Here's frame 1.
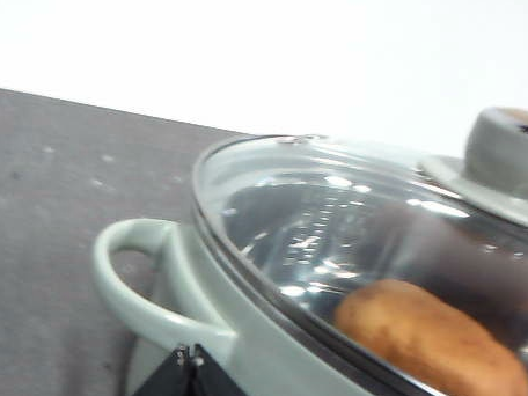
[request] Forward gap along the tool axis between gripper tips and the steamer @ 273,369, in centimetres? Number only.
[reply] 2.2
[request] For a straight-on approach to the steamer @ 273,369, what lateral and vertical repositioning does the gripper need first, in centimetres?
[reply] 2.6 right, 1.7 down
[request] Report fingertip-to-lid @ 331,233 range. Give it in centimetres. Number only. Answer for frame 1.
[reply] 20.0
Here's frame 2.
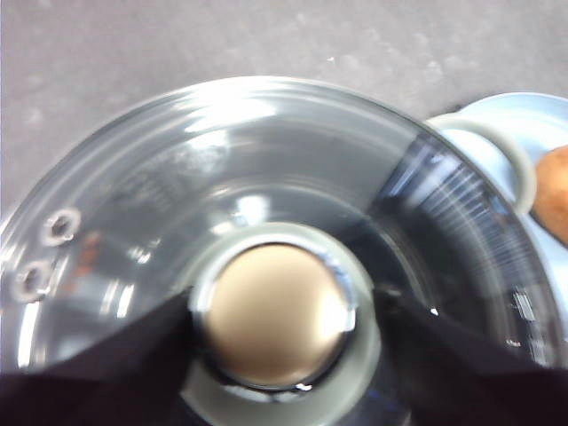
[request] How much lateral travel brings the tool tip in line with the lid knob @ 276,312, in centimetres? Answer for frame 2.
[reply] 0.4 left
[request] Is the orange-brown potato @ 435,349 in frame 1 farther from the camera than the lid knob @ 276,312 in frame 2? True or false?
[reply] True.
